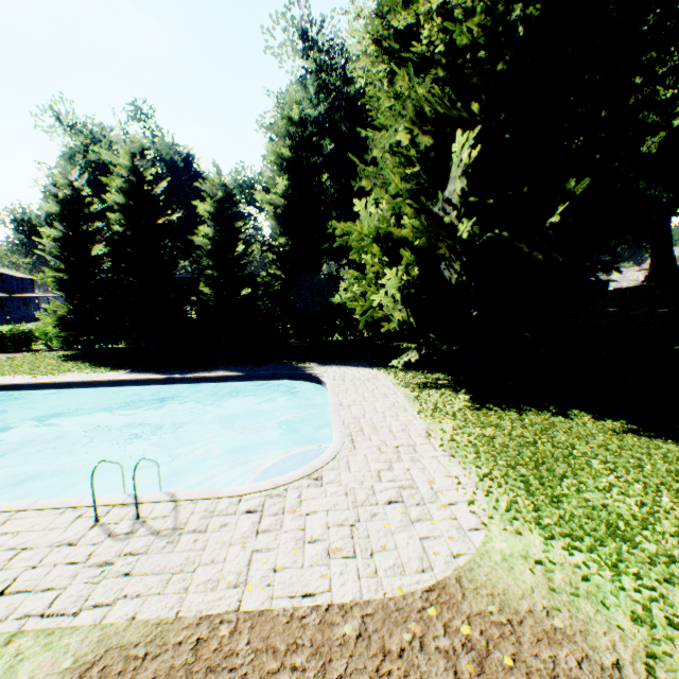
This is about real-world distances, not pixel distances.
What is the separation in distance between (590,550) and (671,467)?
3837mm

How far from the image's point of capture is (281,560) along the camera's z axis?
15.8 ft

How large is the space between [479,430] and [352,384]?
5.83m

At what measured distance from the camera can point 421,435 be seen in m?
8.88

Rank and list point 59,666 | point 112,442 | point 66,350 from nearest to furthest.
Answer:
point 59,666 → point 112,442 → point 66,350

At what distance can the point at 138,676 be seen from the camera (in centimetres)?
340

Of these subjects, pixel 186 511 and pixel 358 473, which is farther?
pixel 358 473

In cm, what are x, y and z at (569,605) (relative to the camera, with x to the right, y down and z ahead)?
(274, 317, 405)

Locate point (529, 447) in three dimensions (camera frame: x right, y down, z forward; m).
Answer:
(4.48, 2.53, 7.98)

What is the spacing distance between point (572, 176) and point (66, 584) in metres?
16.9

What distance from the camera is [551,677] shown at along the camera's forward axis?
3.31m

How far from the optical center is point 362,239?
53.1 feet

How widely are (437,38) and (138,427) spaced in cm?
2036

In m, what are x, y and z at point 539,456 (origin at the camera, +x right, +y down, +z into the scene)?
(4.44, 2.60, 7.53)

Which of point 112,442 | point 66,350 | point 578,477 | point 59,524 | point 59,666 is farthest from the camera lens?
point 66,350

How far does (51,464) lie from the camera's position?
1307cm

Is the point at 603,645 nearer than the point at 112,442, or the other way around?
the point at 603,645

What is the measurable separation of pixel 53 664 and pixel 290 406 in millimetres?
12919

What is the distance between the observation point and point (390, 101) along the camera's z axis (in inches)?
535

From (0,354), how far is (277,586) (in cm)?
3001

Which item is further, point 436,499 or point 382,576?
point 436,499

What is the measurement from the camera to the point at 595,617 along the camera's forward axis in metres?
3.89

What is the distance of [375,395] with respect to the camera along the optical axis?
489 inches
